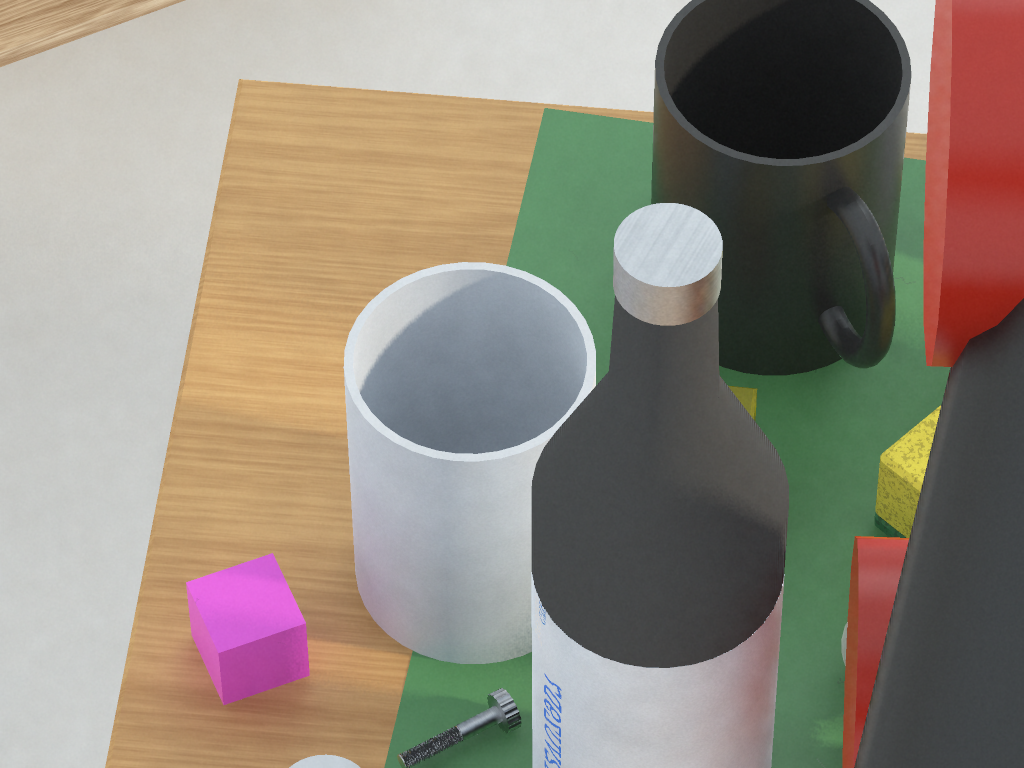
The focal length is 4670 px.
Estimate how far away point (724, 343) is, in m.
1.628
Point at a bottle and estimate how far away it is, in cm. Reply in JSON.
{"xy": [658, 534], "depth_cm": 134.1}
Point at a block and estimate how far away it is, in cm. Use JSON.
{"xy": [248, 628], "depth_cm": 153.5}
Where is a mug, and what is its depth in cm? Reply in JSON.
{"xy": [457, 395], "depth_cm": 157.3}
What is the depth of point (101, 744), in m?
2.602
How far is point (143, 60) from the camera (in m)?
2.912
